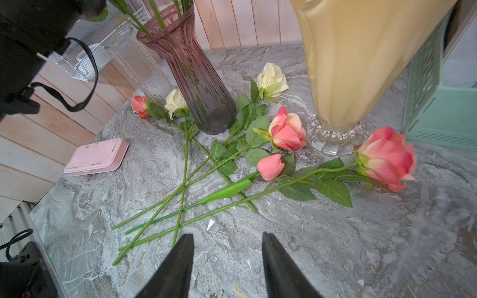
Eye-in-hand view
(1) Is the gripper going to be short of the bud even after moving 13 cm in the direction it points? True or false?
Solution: True
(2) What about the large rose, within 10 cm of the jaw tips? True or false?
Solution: False
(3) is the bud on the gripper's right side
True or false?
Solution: True
